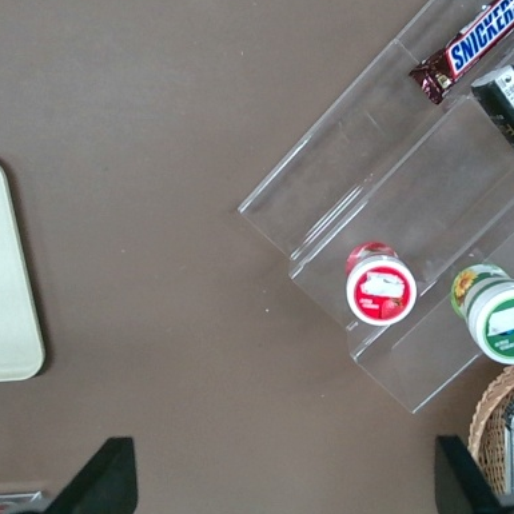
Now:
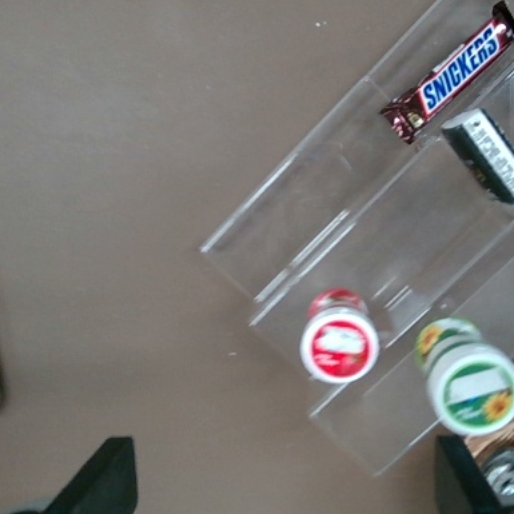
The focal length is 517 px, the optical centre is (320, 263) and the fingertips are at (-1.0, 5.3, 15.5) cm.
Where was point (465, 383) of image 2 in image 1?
[503, 317]
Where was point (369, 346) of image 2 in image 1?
[408, 290]
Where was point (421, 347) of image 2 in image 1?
[457, 291]
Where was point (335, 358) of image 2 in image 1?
[378, 302]
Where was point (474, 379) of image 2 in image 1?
[511, 313]
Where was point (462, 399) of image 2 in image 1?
[500, 332]
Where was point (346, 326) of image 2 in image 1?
[387, 272]
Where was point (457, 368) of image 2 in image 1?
[496, 303]
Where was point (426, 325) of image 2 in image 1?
[460, 271]
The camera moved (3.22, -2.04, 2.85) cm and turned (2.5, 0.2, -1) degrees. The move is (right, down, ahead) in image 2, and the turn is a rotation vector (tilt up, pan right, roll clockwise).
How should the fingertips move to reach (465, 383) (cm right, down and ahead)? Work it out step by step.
In image 1: (503, 317)
Lens distortion: small
Without the rotation = (503, 317) rotated by (-2.5, -0.2, 1) degrees = (501, 343)
Parallax in y = 343 - 383 = -40 px
Pixels from centre = 343 - 263 = 80 px
Depth = (focal length * move down - pixels from centre * move ahead) / parallax = (517 * (-2.04) - 80 * 2.85) / (-40) = (-1054.68 - 228) / (-40) = -1282.68 / (-40) = 32.1 cm
Right of the camera = (x - centre x) * depth / focal length = (465 - 320) * 32.1 / 517 = 9.0 cm
Down from the camera = (y - centre y) * depth / focal length = (383 - 263) * 32.1 / 517 = 7.5 cm
Offset = (right, down, depth) - fingertips = (9.0, 7.5, 32.1) - (-1.0, 5.3, 15.5) = (10.0, 2.2, 16.6) cm
If I closed now, would that point be between the fingertips? no
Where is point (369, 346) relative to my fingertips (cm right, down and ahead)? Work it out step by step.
In image 1: (408, 290)
Lens distortion: small
Without the rotation = (408, 290) rotated by (-2.5, -0.2, 1) degrees = (406, 314)
Parallax in x = 406 - 369 = 37 px
Pixels from centre = 406 - 320 = 86 px
Depth = (focal length * move right - pixels from centre * move ahead) / parallax = (517 * 3.22 - 86 * 2.85) / 37 = (1664.74 - 245.1) / 37 = 1419.64 / 37 = 38.4 cm
Right of the camera = (x - centre x) * depth / focal length = (369 - 320) * 38.4 / 517 = 3.6 cm
Down from the camera = (y - centre y) * depth / focal length = (346 - 263) * 38.4 / 517 = 6.2 cm
Offset = (right, down, depth) - fingertips = (3.6, 6.2, 38.4) - (-1.0, 5.3, 15.5) = (4.6, 0.9, 22.9) cm
If I closed now, would that point be between the fingertips? no
